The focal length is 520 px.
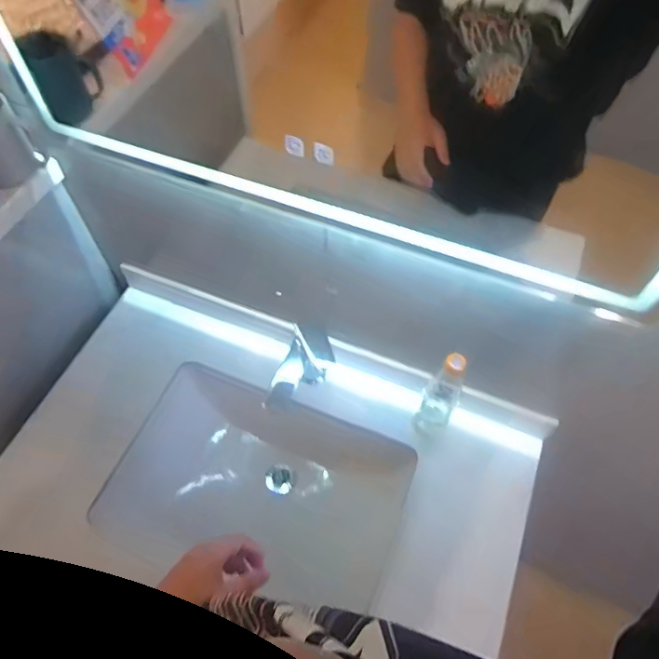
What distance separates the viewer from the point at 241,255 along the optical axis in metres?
1.08

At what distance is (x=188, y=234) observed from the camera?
3.410 ft

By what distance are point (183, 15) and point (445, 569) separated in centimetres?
105.1

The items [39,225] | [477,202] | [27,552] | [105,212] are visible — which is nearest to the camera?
[27,552]

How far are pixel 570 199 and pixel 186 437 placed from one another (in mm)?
855

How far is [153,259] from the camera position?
3.345 ft

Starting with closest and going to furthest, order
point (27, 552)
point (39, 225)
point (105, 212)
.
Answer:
point (27, 552), point (39, 225), point (105, 212)

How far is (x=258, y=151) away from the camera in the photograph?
119.0 cm

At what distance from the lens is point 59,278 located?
898mm

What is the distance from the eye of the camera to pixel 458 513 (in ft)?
2.60

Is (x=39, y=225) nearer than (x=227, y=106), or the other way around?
(x=39, y=225)

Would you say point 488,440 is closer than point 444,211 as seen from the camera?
Yes

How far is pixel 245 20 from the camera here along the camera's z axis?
2275mm

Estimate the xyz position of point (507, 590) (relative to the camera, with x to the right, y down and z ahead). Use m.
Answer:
(0.251, 0.368, 0.737)

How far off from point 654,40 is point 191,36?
30.29 inches

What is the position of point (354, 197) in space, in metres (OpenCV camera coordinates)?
(0.057, -0.307, 1.219)

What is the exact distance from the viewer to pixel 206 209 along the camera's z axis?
103.3cm

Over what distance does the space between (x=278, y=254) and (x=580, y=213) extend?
597 millimetres

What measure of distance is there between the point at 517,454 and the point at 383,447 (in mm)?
216

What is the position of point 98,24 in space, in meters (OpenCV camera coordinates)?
(-0.349, -0.460, 0.789)

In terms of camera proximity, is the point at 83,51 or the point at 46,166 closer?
the point at 46,166

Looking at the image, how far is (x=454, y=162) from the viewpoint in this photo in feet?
3.50

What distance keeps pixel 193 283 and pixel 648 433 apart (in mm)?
823
